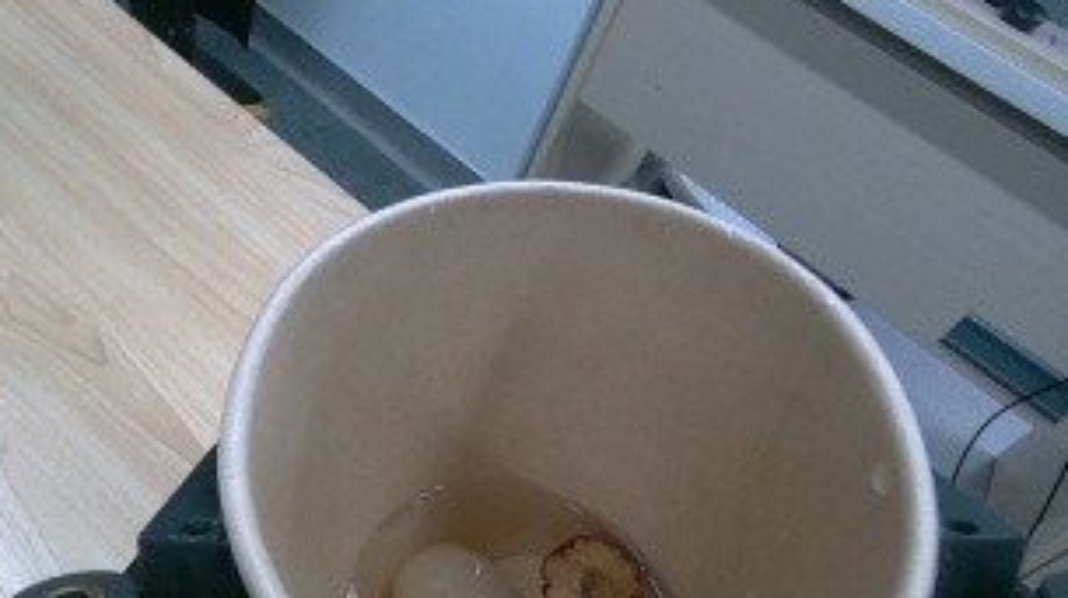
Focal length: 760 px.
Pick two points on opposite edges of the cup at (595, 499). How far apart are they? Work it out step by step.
Physical span ~ 6.5 cm
Edge pixels: (226, 508), (929, 492)
Span in the image = sqrt((929 - 226)**2 + (508 - 492)**2) = 703 px
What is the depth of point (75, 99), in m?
0.41
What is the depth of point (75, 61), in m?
0.43
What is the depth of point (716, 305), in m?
0.10
